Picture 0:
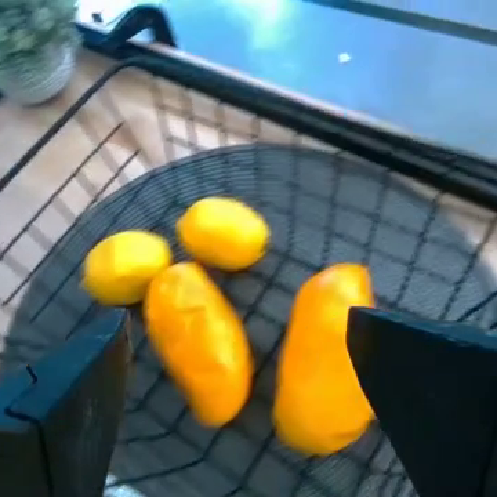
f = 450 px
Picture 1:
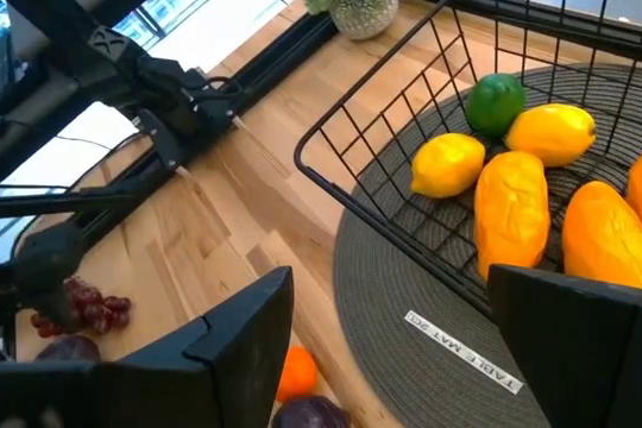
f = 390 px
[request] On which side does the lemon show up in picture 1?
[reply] right
